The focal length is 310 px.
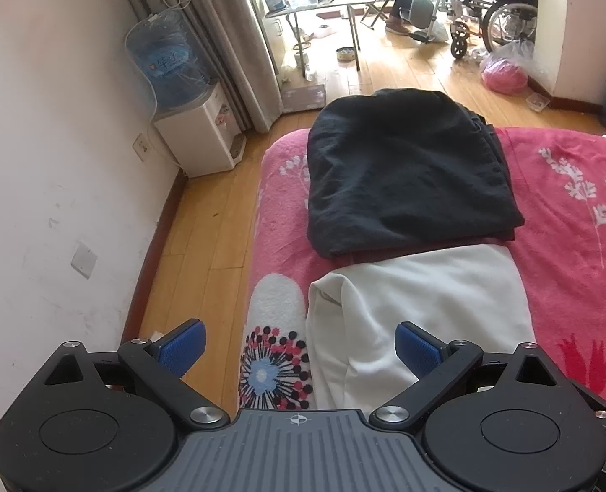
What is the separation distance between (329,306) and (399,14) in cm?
235.6

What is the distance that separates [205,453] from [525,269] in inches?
17.01

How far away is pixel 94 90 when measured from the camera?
0.797 m

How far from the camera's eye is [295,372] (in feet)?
1.134

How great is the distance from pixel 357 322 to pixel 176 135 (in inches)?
45.85

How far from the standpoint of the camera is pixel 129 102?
972mm

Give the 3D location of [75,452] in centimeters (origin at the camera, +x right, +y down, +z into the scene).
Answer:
(-4.4, 4.0, 3.9)

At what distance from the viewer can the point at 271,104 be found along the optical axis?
4.534 ft

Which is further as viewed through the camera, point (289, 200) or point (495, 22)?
point (495, 22)

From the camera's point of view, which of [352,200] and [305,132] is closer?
[352,200]

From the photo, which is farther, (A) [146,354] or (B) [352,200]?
(B) [352,200]

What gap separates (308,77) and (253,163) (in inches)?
30.88

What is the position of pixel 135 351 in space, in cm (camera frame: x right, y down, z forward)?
(-5.2, 3.2, 8.4)

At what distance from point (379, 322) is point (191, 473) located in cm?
28.5

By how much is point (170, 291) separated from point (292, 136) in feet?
2.548

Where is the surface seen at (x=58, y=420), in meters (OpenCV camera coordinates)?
(-0.055, 0.039, 0.046)

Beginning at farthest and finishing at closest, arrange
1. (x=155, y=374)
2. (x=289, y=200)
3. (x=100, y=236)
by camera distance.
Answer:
(x=100, y=236)
(x=289, y=200)
(x=155, y=374)

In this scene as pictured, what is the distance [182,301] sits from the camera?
102.3 centimetres

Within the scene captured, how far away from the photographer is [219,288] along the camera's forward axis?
39.79 inches

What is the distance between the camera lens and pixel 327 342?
0.332 m

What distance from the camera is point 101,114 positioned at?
0.846 metres

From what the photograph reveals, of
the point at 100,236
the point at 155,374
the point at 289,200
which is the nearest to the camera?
the point at 155,374

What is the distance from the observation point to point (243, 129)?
1403mm
